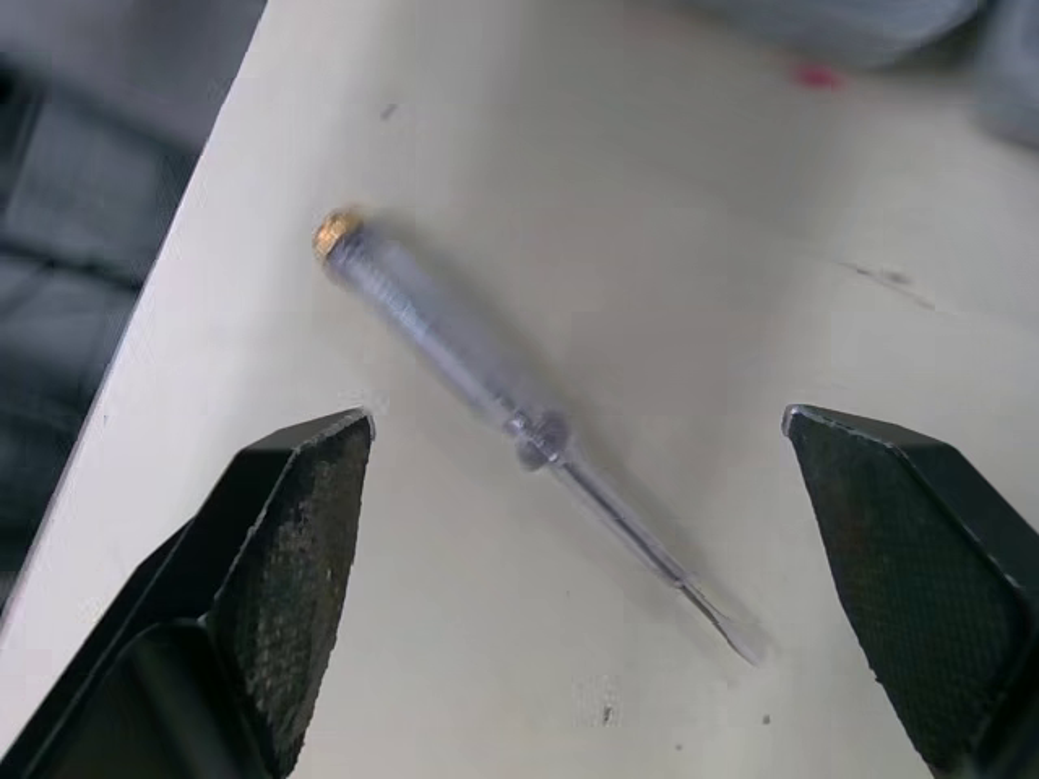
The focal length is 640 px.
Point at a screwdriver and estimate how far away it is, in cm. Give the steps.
Position in the image: (359, 252)
Edges: (326, 218), (734, 623)
Apparent size = sqrt((734 - 326)**2 + (623 - 218)**2) = 575 px
True size ~ 12.2 cm
Depth = focal length * true size / apparent size = 640 * 12.2 / 575 = 13.6 cm
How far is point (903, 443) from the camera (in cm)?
7.3
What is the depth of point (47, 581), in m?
0.137
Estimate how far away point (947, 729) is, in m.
0.063
